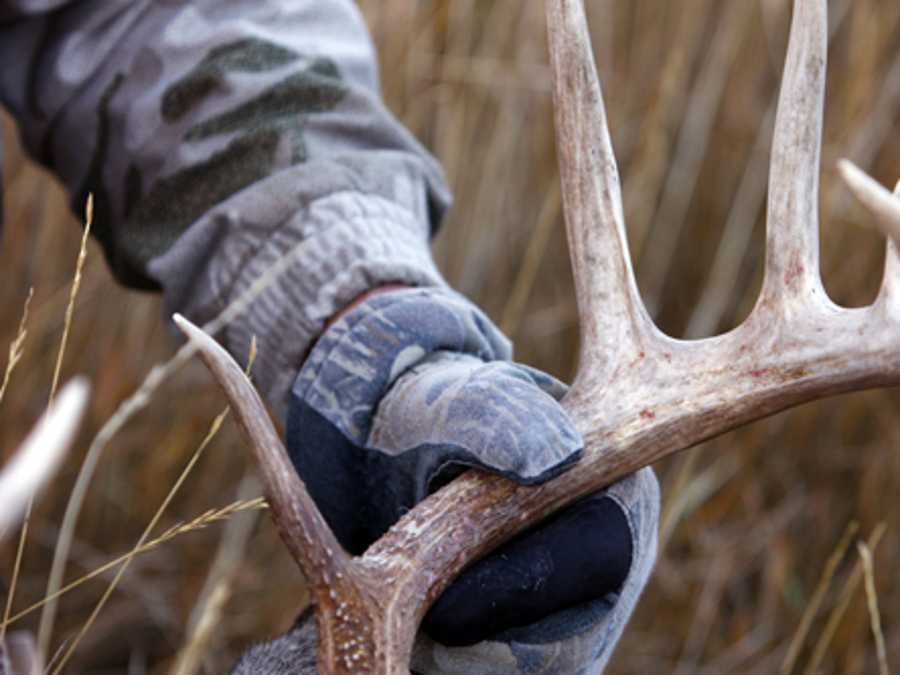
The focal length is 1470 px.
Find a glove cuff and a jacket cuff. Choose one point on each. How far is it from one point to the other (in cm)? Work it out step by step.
Glove cuff: at (390, 351), depth ≈ 46.2 cm
Jacket cuff: at (298, 260), depth ≈ 48.8 cm
Offset in the image plane ≈ 4.6 cm
Depth offset = 48.8 - 46.2 = 2.6 cm
Distance = √(offset in the image plane² + depth offset²) = √(4.6² + 2.6²) = 5.3 cm
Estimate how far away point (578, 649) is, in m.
0.435
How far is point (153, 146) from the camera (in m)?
0.527
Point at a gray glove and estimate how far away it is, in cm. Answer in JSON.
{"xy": [422, 438], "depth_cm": 43.8}
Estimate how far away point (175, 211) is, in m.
0.521
